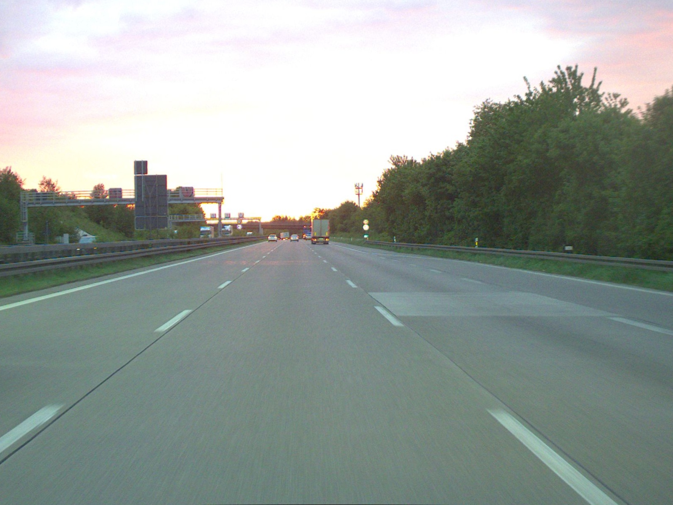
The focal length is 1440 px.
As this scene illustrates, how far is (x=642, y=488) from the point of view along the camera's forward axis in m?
8.53

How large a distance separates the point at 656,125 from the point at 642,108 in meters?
14.1

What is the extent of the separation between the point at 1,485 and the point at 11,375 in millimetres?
6502

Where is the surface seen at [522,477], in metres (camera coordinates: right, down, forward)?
(1.15, 1.38, 8.94)

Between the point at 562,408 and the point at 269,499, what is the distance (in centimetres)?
484

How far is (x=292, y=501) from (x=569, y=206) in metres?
66.4

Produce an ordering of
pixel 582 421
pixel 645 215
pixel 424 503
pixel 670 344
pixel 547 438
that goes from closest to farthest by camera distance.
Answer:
pixel 424 503 < pixel 547 438 < pixel 582 421 < pixel 670 344 < pixel 645 215

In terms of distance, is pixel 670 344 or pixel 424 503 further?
pixel 670 344

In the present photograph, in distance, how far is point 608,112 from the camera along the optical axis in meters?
71.4

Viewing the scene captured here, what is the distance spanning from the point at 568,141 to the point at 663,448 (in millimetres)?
62427

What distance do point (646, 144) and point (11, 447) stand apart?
51.2 m

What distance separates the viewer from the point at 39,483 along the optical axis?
338 inches

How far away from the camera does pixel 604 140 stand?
6887cm

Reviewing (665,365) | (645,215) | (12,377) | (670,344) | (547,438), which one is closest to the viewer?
(547,438)

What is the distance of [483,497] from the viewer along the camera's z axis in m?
8.19

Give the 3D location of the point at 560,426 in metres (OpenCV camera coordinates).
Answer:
(1.76, 1.35, 11.33)

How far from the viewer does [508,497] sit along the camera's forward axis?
8261 millimetres

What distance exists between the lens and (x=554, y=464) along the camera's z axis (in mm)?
9356

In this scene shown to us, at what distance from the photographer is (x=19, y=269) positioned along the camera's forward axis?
35686 mm

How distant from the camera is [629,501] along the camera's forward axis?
810 cm

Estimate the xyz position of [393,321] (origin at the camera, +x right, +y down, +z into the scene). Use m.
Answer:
(0.95, 1.14, 23.85)

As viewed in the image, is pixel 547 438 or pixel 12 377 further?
pixel 12 377
